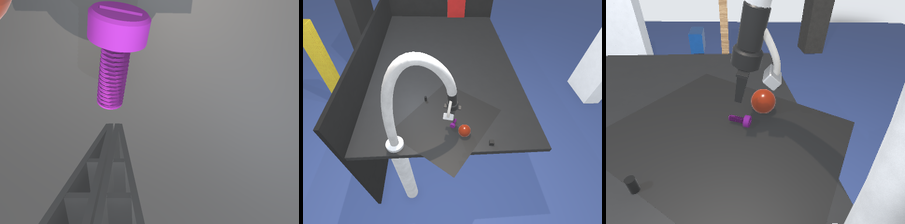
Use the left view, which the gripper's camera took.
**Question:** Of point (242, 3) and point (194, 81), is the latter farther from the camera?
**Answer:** Yes.

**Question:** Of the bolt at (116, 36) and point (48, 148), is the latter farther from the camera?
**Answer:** Yes.

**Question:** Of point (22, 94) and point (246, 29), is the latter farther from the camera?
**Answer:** No.

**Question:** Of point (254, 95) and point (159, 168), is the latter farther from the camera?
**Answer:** Yes.

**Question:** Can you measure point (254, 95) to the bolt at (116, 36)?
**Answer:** 103 millimeters.

